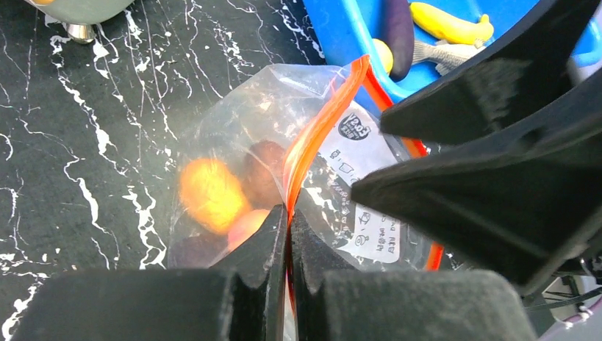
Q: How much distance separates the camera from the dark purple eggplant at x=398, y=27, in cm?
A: 44.6 cm
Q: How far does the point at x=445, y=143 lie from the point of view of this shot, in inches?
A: 7.3 in
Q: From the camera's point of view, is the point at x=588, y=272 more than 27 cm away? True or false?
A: True
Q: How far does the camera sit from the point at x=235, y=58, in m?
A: 0.408 m
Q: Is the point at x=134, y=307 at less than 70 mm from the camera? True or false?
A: True
